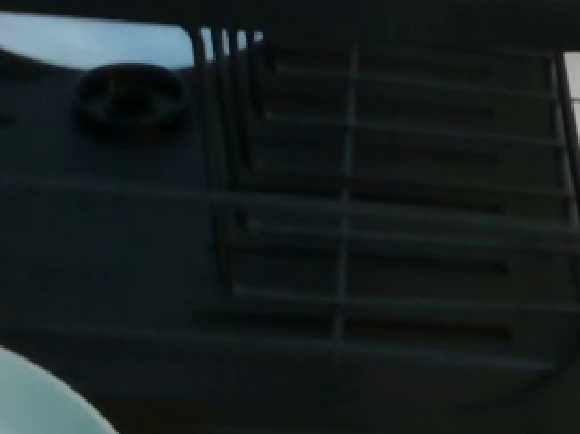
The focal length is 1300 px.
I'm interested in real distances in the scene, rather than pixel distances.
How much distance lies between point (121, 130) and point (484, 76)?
140mm

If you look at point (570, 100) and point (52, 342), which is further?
point (570, 100)

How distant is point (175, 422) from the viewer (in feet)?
1.129

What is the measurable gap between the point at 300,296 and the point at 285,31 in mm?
121

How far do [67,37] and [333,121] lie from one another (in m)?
0.101

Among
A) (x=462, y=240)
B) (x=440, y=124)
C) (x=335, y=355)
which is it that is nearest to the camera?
(x=335, y=355)

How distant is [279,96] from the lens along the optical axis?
1.580 feet

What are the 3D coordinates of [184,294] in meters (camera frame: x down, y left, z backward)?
(0.023, 0.031, -0.385)

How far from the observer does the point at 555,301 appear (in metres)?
0.387

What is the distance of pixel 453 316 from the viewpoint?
38.0cm

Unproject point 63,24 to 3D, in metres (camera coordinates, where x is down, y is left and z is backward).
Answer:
(-0.067, 0.079, -0.486)

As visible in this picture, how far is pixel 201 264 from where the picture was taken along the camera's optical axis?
397mm

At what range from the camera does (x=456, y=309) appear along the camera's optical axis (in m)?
0.379

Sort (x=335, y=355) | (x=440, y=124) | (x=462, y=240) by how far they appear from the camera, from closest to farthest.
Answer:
1. (x=335, y=355)
2. (x=462, y=240)
3. (x=440, y=124)

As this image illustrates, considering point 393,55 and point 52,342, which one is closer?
point 52,342

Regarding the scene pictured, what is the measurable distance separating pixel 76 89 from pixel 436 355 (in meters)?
0.185

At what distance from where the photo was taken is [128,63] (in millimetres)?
481

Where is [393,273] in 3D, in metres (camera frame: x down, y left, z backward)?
(0.017, -0.031, -0.396)

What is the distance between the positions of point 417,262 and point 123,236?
0.294ft

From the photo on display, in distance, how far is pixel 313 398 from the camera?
34.5 centimetres

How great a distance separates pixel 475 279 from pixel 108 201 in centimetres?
11.8

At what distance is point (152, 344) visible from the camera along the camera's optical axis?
35.1cm
